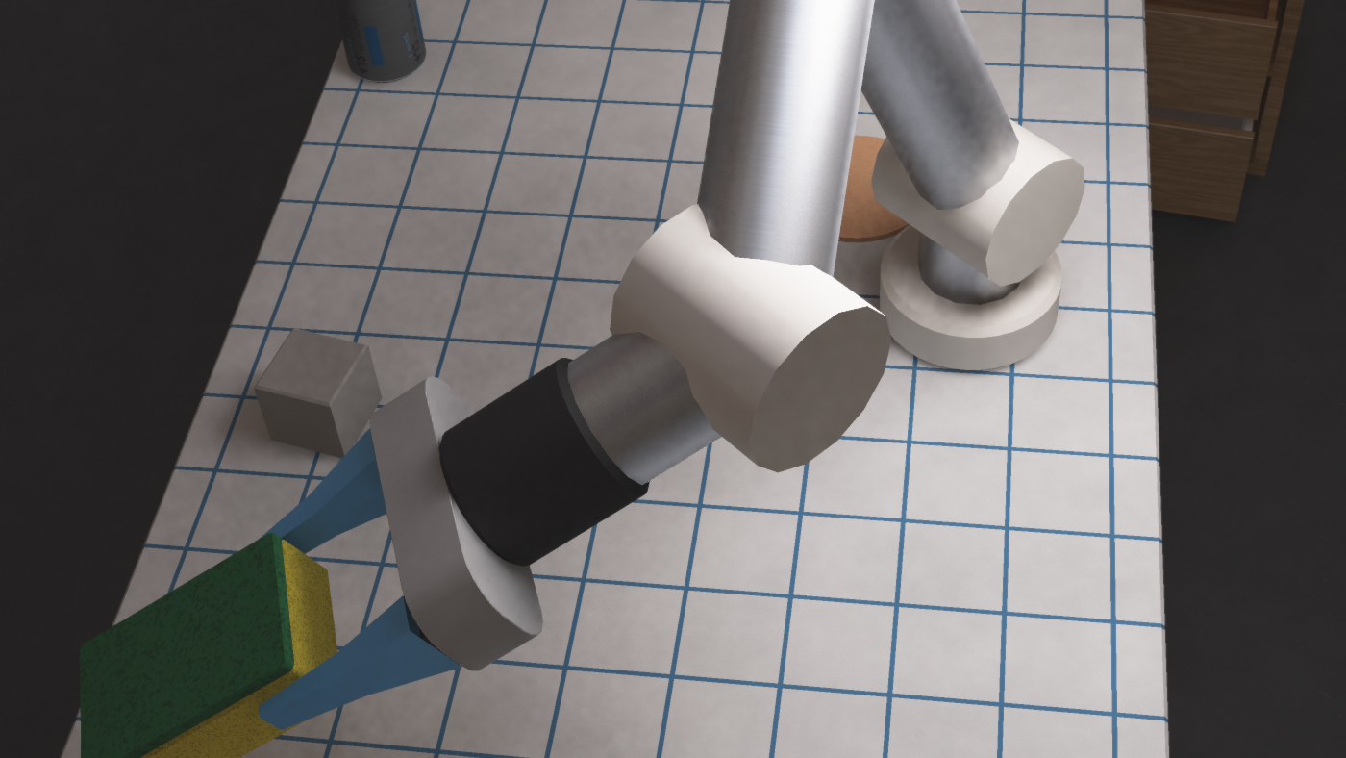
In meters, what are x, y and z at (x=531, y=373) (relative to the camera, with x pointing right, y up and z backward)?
(-0.082, 0.003, -1.125)

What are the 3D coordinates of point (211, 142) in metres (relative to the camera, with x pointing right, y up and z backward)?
(-0.568, 0.291, -2.408)

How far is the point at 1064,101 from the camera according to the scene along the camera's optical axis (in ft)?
4.115

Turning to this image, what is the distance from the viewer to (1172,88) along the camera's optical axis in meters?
2.083

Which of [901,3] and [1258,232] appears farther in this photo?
[1258,232]

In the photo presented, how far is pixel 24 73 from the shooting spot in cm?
252.2

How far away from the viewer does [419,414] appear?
834 millimetres

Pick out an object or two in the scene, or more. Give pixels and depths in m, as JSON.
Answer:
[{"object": "sponge", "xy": [207, 658], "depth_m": 0.837}]

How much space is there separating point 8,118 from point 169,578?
159.1 cm

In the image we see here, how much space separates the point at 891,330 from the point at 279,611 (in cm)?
43.0

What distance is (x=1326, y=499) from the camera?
1.944 meters

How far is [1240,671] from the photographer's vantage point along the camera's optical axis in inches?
71.56

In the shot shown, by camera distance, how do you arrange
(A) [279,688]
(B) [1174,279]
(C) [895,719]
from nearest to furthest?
1. (A) [279,688]
2. (C) [895,719]
3. (B) [1174,279]

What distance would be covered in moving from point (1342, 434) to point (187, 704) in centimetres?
147.2

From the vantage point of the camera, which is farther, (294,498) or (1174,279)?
(1174,279)

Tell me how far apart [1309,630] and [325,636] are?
1252 mm

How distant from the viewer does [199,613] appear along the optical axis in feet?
2.806

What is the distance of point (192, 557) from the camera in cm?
105.0
